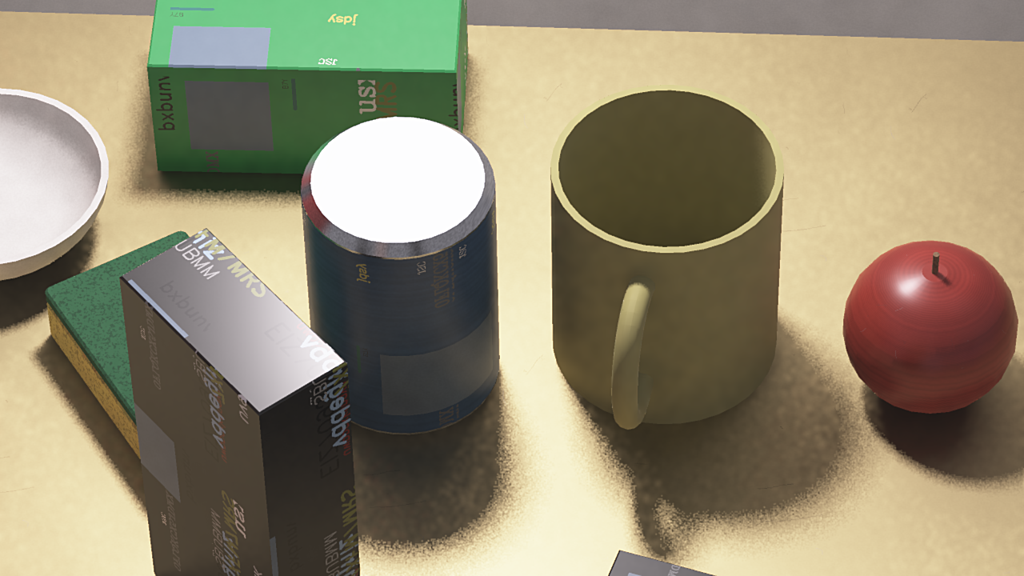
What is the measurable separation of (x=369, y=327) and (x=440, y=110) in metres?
0.145

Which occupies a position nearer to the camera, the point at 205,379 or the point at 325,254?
the point at 205,379

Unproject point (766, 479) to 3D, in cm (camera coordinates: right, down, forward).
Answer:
(9.9, 7.4, 172.8)

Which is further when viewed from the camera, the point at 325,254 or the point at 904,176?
the point at 904,176

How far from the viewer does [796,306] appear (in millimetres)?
1789

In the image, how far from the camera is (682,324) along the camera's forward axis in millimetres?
1705

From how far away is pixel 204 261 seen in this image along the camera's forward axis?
62.18 inches

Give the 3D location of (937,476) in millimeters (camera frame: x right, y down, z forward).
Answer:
(165, 73, 1728)

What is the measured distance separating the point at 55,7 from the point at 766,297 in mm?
474

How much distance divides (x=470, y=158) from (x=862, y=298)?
0.535 ft

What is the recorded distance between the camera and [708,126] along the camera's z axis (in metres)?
1.742

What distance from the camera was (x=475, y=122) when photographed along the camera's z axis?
186.2 centimetres

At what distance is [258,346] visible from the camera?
155.2 cm

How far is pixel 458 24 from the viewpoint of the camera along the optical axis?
5.946 feet

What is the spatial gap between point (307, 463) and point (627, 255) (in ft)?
0.582

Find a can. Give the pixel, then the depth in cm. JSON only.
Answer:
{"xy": [405, 270], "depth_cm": 167.1}

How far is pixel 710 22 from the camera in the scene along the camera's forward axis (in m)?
2.041
